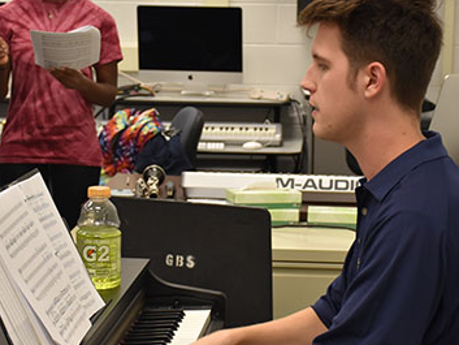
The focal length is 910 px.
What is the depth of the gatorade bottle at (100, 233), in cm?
185.1
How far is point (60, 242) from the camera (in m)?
1.589
